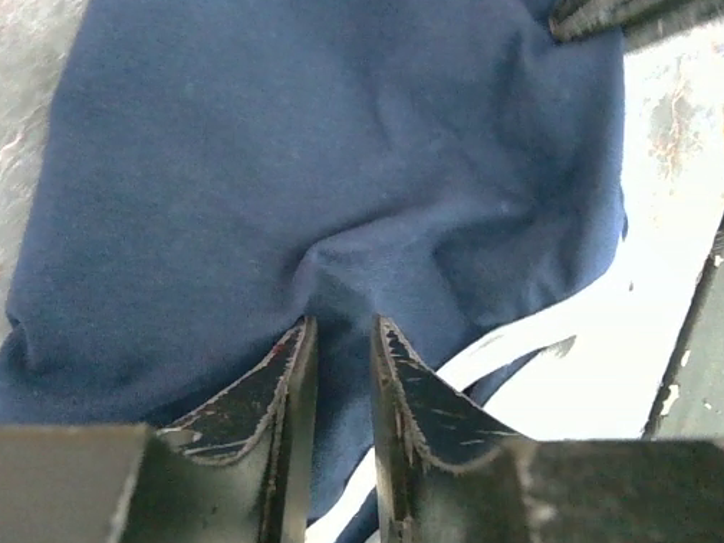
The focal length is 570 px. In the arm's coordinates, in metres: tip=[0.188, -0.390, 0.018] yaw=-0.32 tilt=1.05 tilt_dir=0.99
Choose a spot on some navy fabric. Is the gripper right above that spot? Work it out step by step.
Navy fabric: pixel (326, 117)
Spot straight below the gripper: (342, 332)
Gap right in the picture ≈ -0.006 m
Gap up in the picture ≈ 0.057 m
Picture right, in the arm's axes = (cos(yaw), sin(yaw)) = (cos(-0.32), sin(-0.32)) = (0.949, -0.315)
Picture up, in the arm's axes = (-sin(yaw), cos(yaw)) = (0.315, 0.949)
Move = gap right × picture right + gap up × picture up = -0.006 × (0.949, -0.315) + 0.057 × (0.315, 0.949) = (0.012, 0.056) m
Target = tip + move = (0.188, -0.390) + (0.012, 0.056) = (0.200, -0.334) m
Length of the move = √(0.012² + 0.056²) = 0.057 m
Lined up (within 0.02 m)? 0.057 ≥ 0.02, so no
